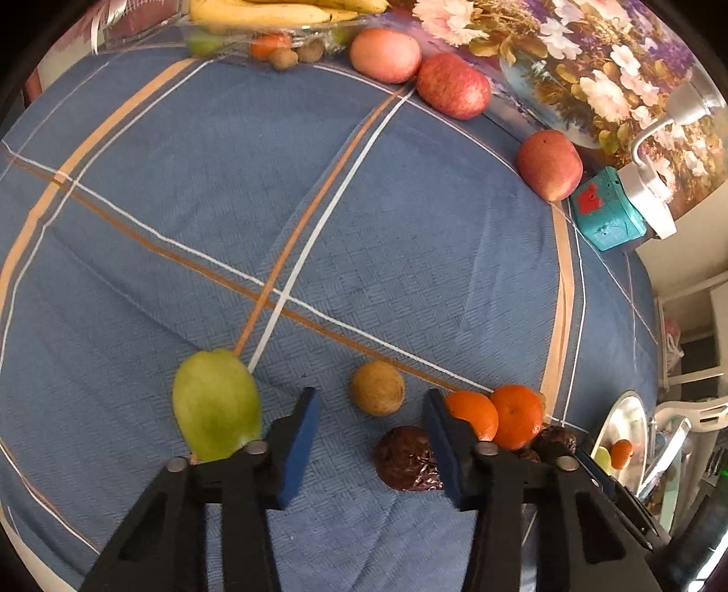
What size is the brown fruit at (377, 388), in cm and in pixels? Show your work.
Actual span ≈ 2.6 cm
Edges: (350, 379), (404, 397)
Apparent span = sqrt((404 - 350)^2 + (397 - 379)^2) = 57 px
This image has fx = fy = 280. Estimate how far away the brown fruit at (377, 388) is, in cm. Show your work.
Depth = focal length * actual span / apparent span = 280 * 2.6 / 57 = 12.8 cm
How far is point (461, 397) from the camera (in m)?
0.13
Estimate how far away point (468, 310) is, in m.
0.17
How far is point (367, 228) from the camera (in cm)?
15.6
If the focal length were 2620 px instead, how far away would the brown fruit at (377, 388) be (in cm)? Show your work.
Depth = focal length * actual span / apparent span = 2620 * 2.6 / 57 = 119.5 cm
